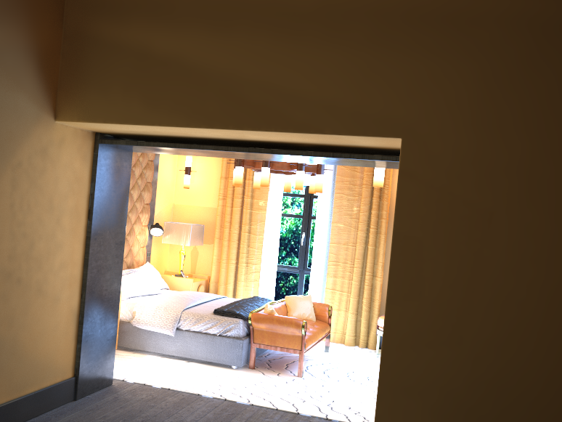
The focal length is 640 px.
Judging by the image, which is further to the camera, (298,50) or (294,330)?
(294,330)

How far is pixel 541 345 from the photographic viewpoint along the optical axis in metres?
3.76

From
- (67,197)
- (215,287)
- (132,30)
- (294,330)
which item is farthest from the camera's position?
(215,287)

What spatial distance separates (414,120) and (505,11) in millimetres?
802

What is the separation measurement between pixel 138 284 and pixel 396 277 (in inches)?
176

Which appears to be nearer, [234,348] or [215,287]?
[234,348]

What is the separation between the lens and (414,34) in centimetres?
400

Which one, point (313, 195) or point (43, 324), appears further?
point (313, 195)

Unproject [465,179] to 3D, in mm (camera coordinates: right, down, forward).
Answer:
(1090, -188, 3897)

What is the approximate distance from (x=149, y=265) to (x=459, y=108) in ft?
18.2

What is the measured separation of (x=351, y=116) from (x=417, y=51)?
1.81 feet

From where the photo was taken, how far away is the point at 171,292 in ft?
27.4

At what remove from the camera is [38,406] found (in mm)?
4689

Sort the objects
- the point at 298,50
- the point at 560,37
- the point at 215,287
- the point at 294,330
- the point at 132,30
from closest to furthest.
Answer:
the point at 560,37 → the point at 298,50 → the point at 132,30 → the point at 294,330 → the point at 215,287

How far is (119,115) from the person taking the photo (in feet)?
14.8

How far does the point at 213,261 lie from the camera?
9.18 m

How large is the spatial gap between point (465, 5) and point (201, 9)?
5.57 ft

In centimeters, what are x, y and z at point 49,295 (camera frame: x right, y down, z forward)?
(-174, 63, 475)

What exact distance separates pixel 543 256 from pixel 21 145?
11.1 feet

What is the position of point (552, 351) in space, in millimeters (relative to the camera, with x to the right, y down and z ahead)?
(1543, 805, 3744)

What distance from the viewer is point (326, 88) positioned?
4133 millimetres

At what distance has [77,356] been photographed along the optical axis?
516 cm

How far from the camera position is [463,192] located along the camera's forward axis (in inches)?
153
